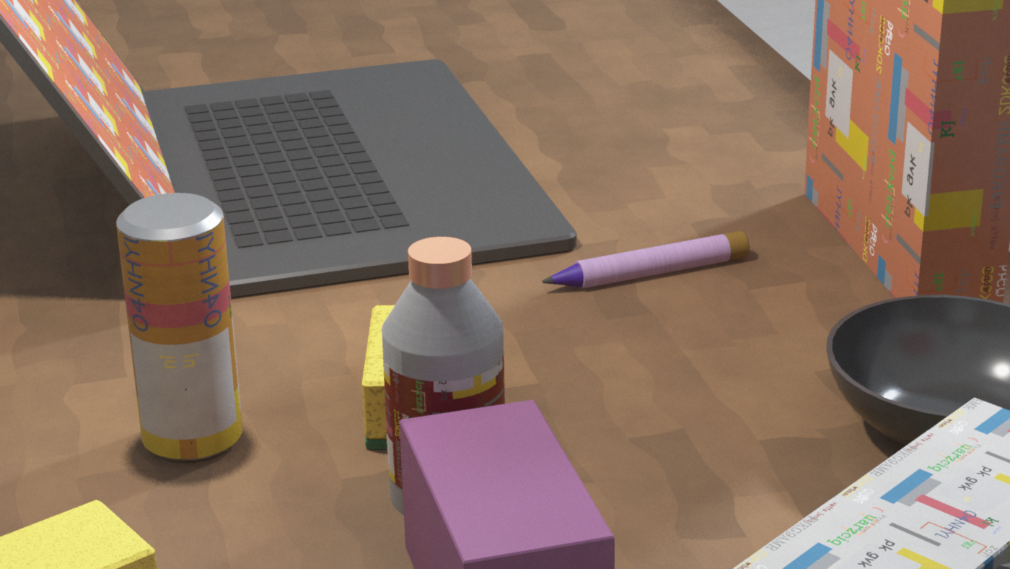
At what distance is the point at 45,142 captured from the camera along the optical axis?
1395 mm

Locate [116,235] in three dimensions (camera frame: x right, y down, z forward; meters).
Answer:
(-0.256, -0.033, 1.245)

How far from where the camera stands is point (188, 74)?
1524mm

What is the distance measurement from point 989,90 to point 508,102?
48.1 cm

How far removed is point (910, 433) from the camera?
0.948 meters

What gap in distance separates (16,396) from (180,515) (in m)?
0.166

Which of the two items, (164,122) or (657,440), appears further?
(164,122)

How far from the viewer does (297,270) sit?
1164 mm

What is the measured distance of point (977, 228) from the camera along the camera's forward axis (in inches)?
43.09

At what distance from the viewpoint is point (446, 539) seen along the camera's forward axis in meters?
0.804

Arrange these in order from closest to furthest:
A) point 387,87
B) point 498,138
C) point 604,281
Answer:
point 604,281
point 498,138
point 387,87

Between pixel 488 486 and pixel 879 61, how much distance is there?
0.439 m

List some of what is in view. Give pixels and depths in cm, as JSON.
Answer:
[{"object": "box", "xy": [496, 494], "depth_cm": 82.1}, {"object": "laptop", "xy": [296, 157], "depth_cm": 132.7}]

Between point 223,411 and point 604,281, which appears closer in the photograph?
point 223,411

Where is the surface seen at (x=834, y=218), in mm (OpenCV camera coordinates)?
(215, -43, 1232)

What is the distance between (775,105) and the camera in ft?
4.721

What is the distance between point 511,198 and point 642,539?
393 mm

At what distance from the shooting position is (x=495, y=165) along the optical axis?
4.295ft
